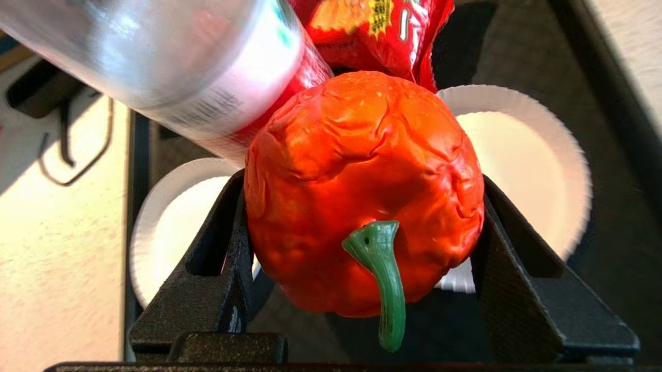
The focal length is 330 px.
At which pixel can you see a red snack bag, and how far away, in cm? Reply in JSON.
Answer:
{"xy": [378, 26], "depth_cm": 16.4}

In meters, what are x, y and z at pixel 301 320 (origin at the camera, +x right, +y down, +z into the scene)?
(-0.017, 0.077, 0.195)

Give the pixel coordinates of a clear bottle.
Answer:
[170,62]

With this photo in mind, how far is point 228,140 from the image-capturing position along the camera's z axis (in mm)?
139

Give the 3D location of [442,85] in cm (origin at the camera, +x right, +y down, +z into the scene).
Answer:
(6.6, -6.0, 19.7)

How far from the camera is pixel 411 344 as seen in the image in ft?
0.555

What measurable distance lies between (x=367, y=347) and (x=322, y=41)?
0.551ft

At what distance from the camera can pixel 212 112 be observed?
12.2 centimetres

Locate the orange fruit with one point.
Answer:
[362, 176]

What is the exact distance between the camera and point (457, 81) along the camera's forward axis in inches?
7.62

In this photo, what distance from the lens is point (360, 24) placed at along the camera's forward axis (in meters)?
0.167

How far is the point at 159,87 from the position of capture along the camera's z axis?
0.107 m

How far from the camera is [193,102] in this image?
0.115 meters

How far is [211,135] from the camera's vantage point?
13.5cm

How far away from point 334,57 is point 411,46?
4.4 cm
